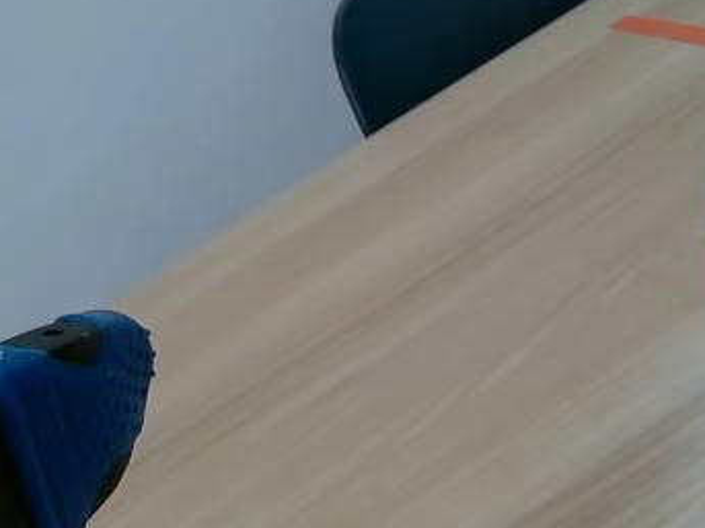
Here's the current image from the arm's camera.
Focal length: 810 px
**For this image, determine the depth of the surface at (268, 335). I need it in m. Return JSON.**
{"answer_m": 0.485}

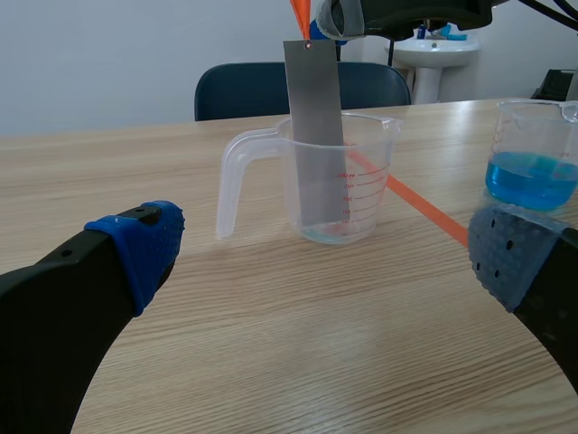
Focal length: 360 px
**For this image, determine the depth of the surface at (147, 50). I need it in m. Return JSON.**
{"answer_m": 1.119}

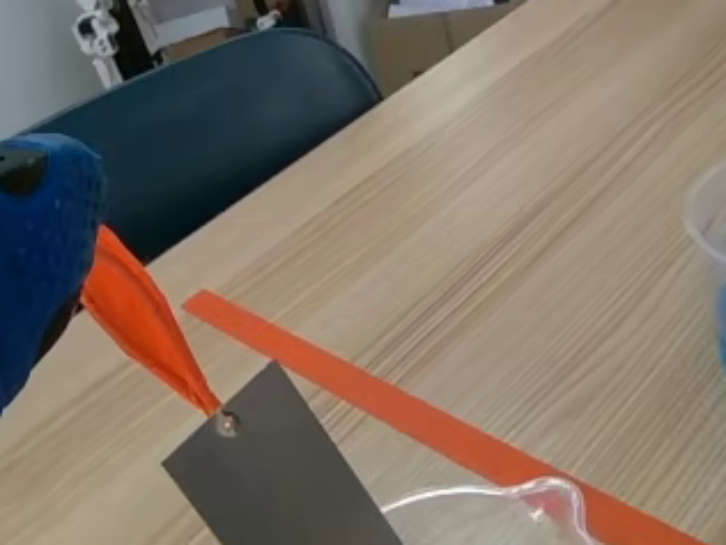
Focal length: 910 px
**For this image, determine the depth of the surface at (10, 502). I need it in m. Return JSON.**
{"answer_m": 0.458}

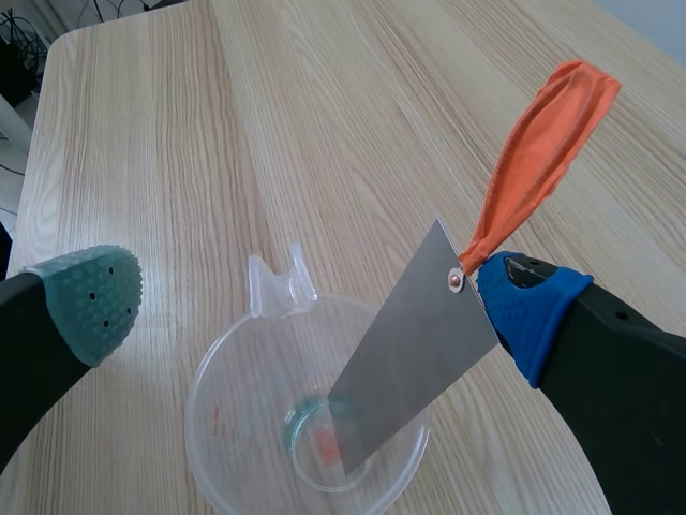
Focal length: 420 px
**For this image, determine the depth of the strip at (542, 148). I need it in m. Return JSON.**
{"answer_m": 0.094}

